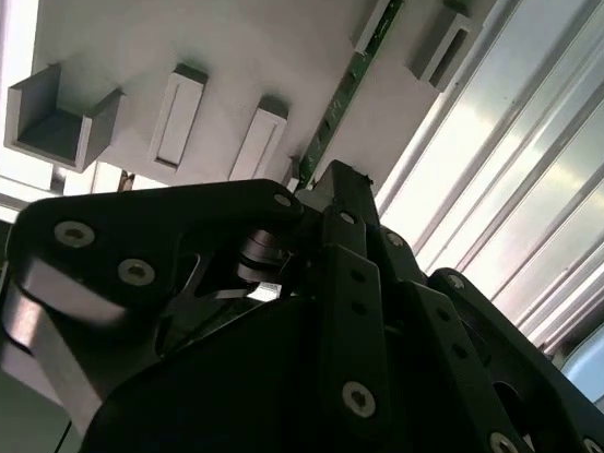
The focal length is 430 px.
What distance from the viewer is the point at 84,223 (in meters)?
0.079

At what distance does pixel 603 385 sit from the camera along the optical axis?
346 millimetres

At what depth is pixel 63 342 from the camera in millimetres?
70

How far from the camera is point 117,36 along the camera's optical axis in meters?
0.220

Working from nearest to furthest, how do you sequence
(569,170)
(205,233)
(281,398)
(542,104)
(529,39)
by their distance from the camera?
(281,398)
(205,233)
(529,39)
(542,104)
(569,170)

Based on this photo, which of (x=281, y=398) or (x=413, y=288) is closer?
(x=281, y=398)

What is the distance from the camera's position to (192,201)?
9.9 cm

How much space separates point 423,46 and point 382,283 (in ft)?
0.515

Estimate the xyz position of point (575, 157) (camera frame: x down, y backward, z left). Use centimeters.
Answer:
(-4.4, -26.6, -17.3)

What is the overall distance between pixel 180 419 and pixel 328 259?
47 mm

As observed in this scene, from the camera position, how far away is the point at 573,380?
1.125 ft

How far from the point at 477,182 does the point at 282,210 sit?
0.205m

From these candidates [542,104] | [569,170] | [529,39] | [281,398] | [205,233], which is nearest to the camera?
[281,398]

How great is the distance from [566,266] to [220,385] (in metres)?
0.327

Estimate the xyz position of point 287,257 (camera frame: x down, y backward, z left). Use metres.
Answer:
(0.008, -0.116, 0.004)

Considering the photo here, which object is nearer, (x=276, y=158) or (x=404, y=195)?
(x=276, y=158)

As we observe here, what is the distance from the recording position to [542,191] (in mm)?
280

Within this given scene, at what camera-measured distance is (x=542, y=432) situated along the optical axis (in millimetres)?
89

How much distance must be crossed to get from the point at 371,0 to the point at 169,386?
0.207 metres

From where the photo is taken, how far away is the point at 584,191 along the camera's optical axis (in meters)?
0.280

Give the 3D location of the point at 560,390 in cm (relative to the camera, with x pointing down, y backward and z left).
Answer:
(3.5, -9.2, -5.6)

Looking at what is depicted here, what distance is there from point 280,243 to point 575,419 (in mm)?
75

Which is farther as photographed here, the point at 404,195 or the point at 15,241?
the point at 404,195
